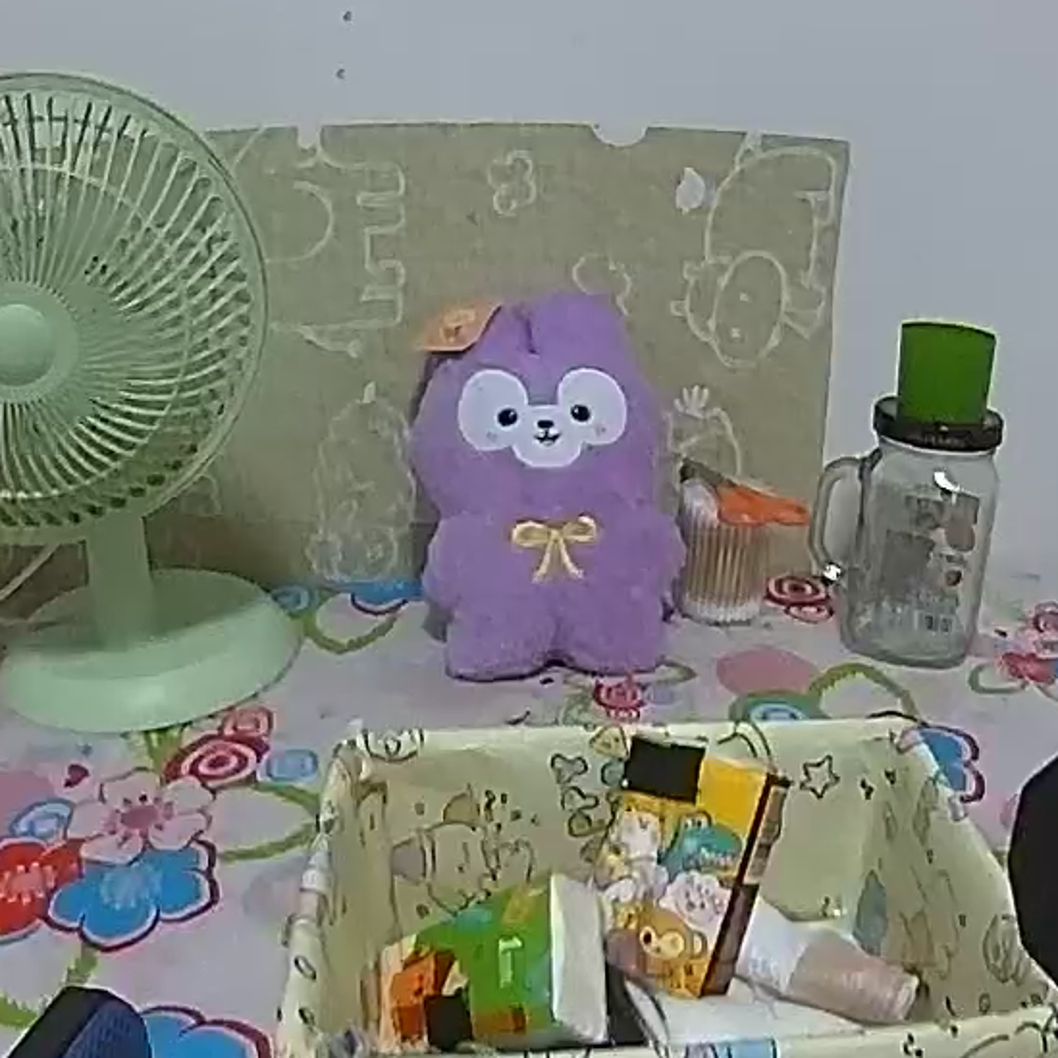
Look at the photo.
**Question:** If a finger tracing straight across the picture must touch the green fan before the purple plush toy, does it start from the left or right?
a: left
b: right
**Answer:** a: left

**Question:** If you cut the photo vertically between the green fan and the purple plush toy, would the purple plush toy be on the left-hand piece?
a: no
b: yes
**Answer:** a: no

